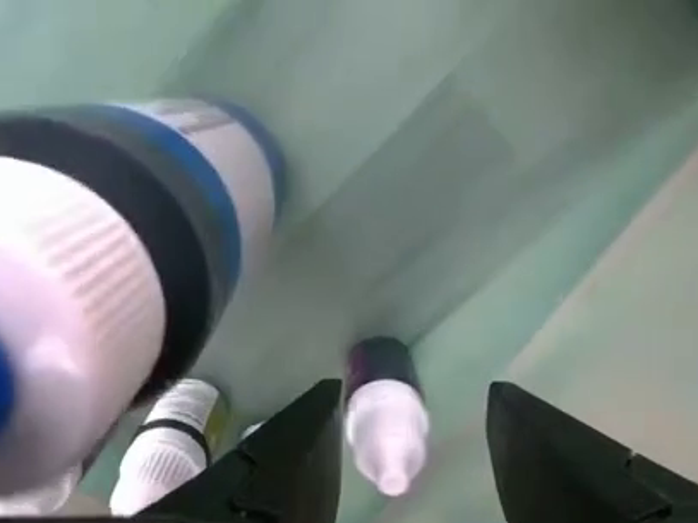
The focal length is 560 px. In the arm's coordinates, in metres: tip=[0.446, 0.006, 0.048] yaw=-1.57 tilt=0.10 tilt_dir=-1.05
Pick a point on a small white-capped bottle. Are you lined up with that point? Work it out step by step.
Small white-capped bottle: at (388, 414)
Where the gripper would land: (415, 381)
Offset right in the image ≈ -0.007 m
Offset up in the image ≈ -0.004 m
Image right, in the arm's axes = (cos(yaw), sin(yaw)) = (cos(-1.57), sin(-1.57)) = (0.001, -1.000)
Image up, in the arm's axes = (-sin(yaw), cos(yaw)) = (1.000, 0.001)
Move = offset right · image right + offset up · image up = -0.007 · (0.001, -1.000) + (-0.004) · (1.000, 0.001) = (-0.004, 0.007) m
New position = tip + move = (0.446, 0.006) + (-0.004, 0.007) = (0.442, 0.013) m
Length of the move = √((-0.004)² + 0.007²) = 0.008 m
Lined up (within 0.02 m)? 0.008 < 0.02, so yes
